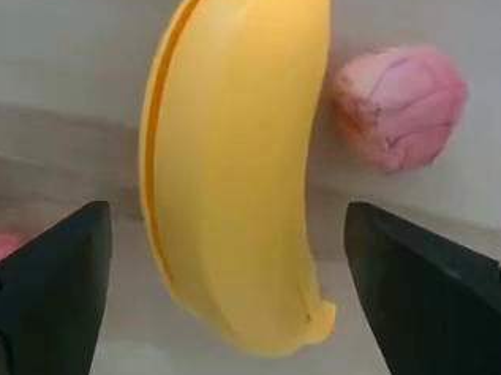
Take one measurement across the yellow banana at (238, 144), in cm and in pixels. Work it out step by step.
Real span ~ 3.5 cm
Opposite edges: (139, 145), (308, 144)
Apparent span = sqrt((308 - 139)**2 + (145 - 144)**2) = 169 px
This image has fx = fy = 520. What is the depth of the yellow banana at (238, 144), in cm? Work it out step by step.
Depth = focal length * real span / apparent span = 520 * 3.5 / 169 = 10.8 cm
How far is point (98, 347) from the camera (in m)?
0.145
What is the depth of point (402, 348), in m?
0.086
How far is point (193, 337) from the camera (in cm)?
14.3
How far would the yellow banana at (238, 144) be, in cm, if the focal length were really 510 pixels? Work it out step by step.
Depth = focal length * real span / apparent span = 510 * 3.5 / 169 = 10.6 cm
